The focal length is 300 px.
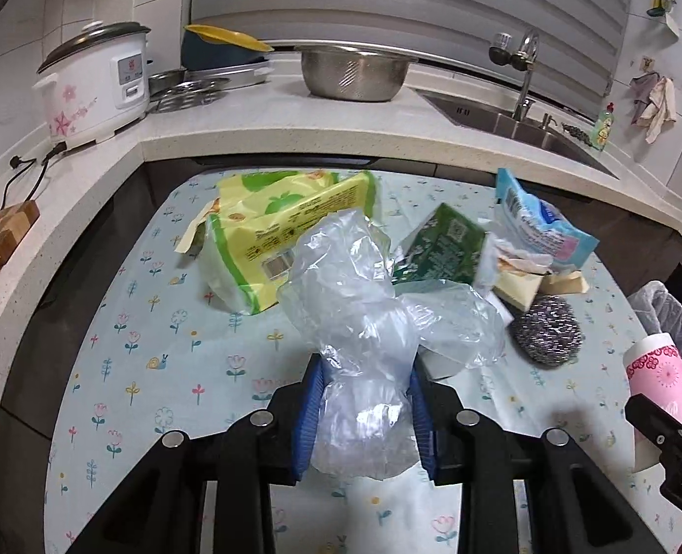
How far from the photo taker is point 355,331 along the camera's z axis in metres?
0.11

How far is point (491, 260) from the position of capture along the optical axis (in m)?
0.18

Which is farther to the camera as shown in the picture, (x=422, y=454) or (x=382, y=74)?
(x=382, y=74)

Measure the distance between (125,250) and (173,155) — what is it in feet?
0.55

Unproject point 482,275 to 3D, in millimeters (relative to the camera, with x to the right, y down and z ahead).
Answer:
(89, -1, 177)

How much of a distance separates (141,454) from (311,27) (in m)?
1.07

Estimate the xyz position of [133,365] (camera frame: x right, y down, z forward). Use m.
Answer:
(-0.180, 0.075, 0.209)

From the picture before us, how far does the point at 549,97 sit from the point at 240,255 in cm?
130.9

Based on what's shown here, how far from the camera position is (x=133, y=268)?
0.29 metres

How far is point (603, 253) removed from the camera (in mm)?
632

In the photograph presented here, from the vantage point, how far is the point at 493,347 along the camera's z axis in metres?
0.13

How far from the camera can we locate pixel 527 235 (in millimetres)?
256

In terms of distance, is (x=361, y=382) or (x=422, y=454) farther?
(x=361, y=382)

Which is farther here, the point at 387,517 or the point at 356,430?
the point at 387,517

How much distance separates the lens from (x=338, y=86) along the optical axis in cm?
52.7

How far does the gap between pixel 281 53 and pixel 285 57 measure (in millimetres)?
19

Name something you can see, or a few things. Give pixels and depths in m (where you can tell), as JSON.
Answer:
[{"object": "crumpled clear plastic bag", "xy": [363, 336]}, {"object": "flowered tablecloth", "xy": [165, 356], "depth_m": 0.220}, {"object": "steel scourer", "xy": [548, 331], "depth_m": 0.217}]

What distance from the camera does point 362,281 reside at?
0.389 ft
